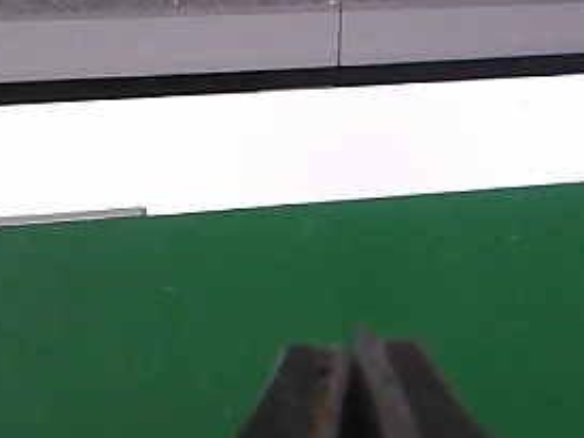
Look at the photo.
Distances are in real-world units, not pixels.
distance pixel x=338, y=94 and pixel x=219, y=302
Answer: Around 9.6 in
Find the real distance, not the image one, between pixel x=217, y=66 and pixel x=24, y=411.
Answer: Around 11.6 in
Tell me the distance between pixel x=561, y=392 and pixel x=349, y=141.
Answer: Around 9.6 in
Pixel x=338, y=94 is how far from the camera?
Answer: Around 23.3 in
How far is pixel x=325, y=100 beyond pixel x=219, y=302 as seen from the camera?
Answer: Around 8.2 in
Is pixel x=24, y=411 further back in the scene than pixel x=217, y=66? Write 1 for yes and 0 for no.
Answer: 0
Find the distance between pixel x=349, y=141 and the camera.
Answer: Around 22.0 in
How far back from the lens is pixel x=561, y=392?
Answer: Around 13.6 in
